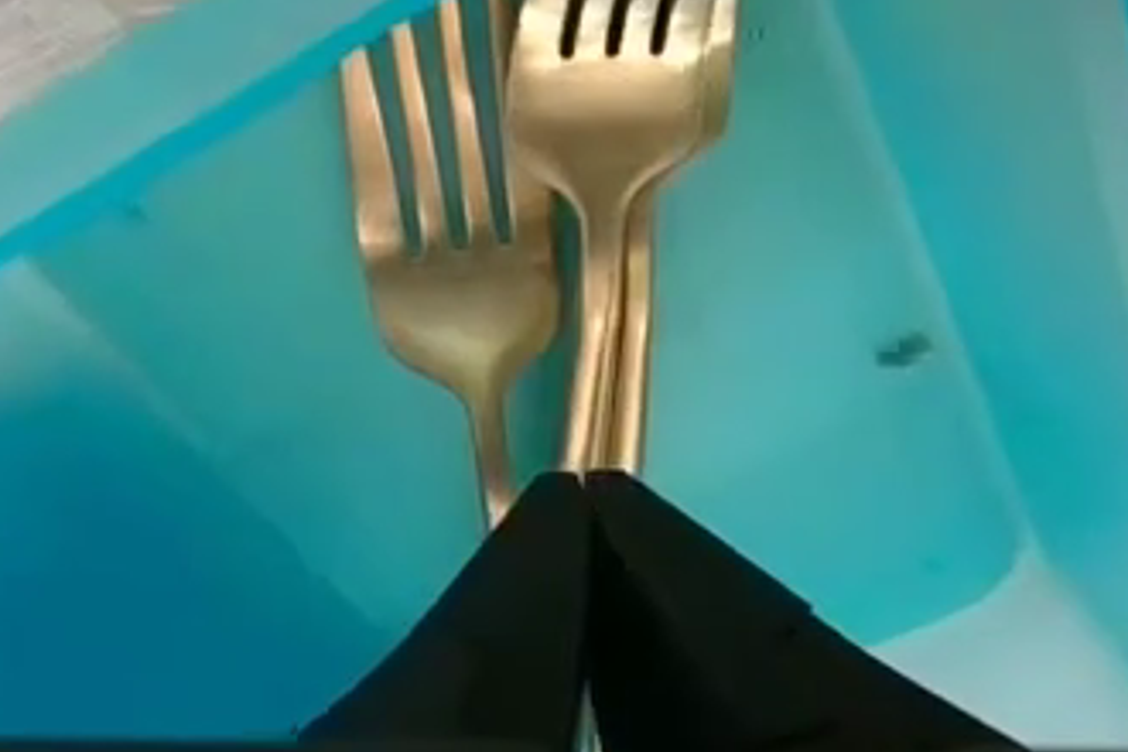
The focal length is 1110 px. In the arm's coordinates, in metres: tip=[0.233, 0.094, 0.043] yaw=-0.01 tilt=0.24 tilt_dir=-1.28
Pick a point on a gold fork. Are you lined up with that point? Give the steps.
Gold fork: at (466, 282)
Where the gripper would land: (523, 277)
Error right in the picture ≈ -0.008 m
Error up in the picture ≈ -0.001 m
Picture right, in the arm's axes = (cos(yaw), sin(yaw)) = (cos(-0.01), sin(-0.01)) = (1.000, -0.010)
Picture up, in the arm's axes = (-sin(yaw), cos(yaw)) = (0.010, 1.000)
Move = error right · picture right + error up · picture up = -0.008 · (1.000, -0.010) + (-0.001) · (0.010, 1.000) = (-0.008, -0.001) m
Target = tip + move = (0.233, 0.094) + (-0.008, -0.001) = (0.225, 0.093) m
Length of the move = √((-0.008)² + (-0.001)²) = 0.008 m
Lined up (within 0.02 m)? 0.008 < 0.02, so yes
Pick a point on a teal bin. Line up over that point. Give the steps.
Teal bin: at (63, 500)
Where the gripper would land: (523, 277)
Error right in the picture ≈ -0.066 m
Error up in the picture ≈ -0.030 m
Picture right, in the arm's axes = (cos(yaw), sin(yaw)) = (cos(-0.01), sin(-0.01)) = (1.000, -0.010)
Picture up, in the arm's axes = (-sin(yaw), cos(yaw)) = (0.010, 1.000)
Move = error right · picture right + error up · picture up = -0.066 · (1.000, -0.010) + (-0.030) · (0.010, 1.000) = (-0.066, -0.029) m
Target = tip + move = (0.233, 0.094) + (-0.066, -0.029) = (0.167, 0.065) m
Length of the move = √((-0.066)² + (-0.029)²) = 0.072 m
Lined up before the move (within 0.02 m)? 0.072 ≥ 0.02, so no
